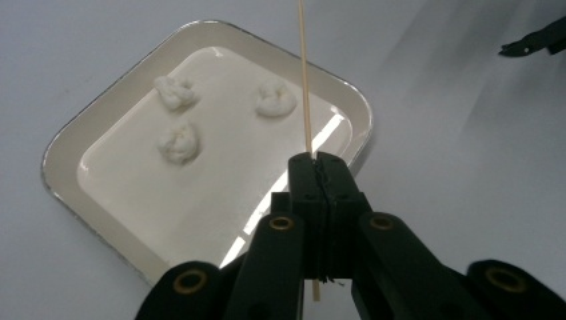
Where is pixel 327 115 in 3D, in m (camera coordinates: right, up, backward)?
(0.028, 0.029, -0.186)

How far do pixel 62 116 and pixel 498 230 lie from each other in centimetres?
27.9

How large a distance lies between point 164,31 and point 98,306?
0.194 metres

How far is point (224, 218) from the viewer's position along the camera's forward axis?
161 millimetres

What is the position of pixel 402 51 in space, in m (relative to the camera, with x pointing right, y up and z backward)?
(0.087, 0.079, -0.210)

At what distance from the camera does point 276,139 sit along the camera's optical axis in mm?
181

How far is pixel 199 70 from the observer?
0.206m

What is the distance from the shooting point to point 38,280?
153mm

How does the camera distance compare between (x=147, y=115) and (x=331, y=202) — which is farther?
(x=147, y=115)

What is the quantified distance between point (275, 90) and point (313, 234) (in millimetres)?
120

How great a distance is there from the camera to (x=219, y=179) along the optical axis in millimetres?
171

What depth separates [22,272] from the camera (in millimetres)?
155

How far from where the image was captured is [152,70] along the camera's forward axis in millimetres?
196

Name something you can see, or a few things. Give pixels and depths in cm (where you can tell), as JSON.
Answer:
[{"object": "thin wooden skewer", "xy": [305, 80]}, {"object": "shallow white tray", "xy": [63, 143], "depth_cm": 16.9}]

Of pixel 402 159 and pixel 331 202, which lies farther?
pixel 402 159

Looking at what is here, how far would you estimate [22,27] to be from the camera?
235 millimetres

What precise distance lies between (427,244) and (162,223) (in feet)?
0.476

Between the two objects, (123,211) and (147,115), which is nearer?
(123,211)
